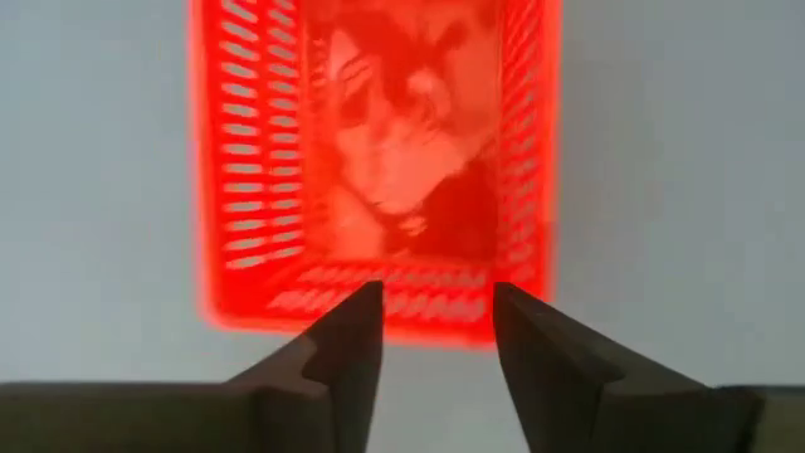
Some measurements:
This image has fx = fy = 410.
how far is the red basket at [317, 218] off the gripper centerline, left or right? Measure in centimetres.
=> Best guess: 5.0 cm to the left.
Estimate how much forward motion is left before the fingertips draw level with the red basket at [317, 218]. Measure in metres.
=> Around 0.075 m forward.
